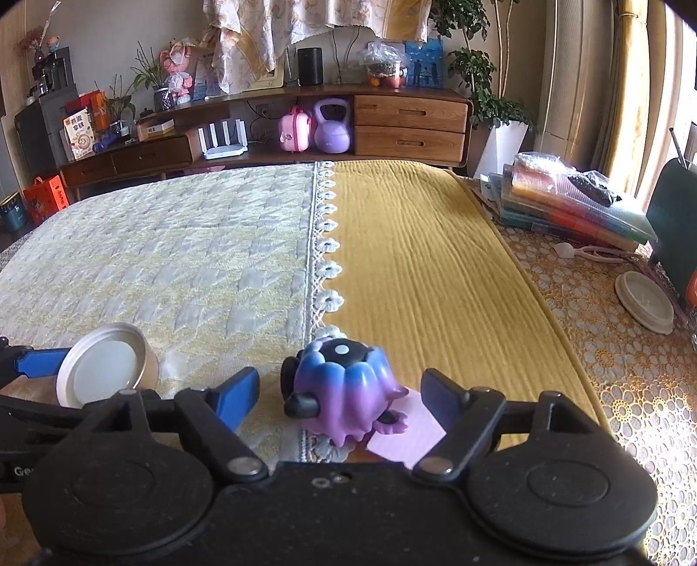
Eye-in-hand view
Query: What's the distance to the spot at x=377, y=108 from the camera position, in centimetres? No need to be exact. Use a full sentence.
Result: The spot at x=377, y=108 sits 122 centimetres from the camera.
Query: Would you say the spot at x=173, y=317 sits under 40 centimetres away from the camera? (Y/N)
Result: Y
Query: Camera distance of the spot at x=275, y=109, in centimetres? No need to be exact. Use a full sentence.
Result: The spot at x=275, y=109 appears at a camera distance of 154 centimetres.
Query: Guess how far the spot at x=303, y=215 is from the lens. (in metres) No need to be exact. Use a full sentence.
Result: From where the picture was taken, the spot at x=303, y=215 is about 0.32 metres away.
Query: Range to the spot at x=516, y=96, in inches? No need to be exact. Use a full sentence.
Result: The spot at x=516, y=96 lies at roughly 46 inches from the camera.
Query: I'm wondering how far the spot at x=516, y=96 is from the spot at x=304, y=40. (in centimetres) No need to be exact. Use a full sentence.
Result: A straight line from the spot at x=304, y=40 to the spot at x=516, y=96 would be 108 centimetres long.
